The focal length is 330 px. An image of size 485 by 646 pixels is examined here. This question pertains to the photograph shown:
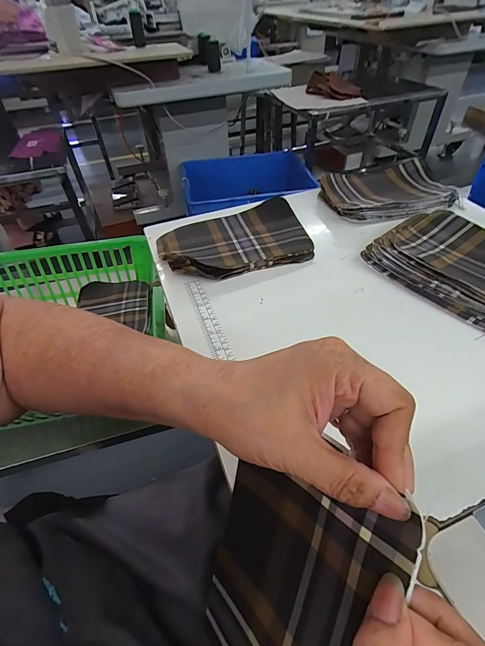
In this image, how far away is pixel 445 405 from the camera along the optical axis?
0.300 meters

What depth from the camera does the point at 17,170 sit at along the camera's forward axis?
1.118 meters

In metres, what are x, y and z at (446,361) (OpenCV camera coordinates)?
(0.207, 0.039, 0.332)

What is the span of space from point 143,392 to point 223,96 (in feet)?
5.565

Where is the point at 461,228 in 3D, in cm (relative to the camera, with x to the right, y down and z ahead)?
(31.2, -13.4, 46.8)

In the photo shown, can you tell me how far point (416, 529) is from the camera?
15.1cm

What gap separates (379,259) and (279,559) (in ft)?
1.190

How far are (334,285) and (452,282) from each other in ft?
0.449

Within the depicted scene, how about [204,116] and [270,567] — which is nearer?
[270,567]

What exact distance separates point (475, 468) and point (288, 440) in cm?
20.7

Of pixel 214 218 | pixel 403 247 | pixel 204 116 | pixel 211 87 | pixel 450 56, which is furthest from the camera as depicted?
pixel 450 56

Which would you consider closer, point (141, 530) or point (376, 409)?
point (376, 409)

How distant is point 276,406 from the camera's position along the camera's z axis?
0.533 feet

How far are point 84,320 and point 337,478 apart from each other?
206 millimetres

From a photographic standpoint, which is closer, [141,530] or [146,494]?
[141,530]

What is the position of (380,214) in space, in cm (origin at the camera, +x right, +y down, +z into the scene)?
(21.4, -16.8, 51.3)

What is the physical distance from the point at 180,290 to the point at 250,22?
1.616 meters

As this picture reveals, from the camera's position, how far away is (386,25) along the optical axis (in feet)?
5.589

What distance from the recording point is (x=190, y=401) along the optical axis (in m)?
0.176

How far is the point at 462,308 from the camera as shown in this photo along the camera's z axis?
1.241ft

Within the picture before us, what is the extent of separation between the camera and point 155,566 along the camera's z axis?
0.299 m

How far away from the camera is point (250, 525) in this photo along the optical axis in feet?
0.778

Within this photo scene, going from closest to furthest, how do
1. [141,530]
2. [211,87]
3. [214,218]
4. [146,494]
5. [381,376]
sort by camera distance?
[381,376] < [141,530] < [146,494] < [214,218] < [211,87]
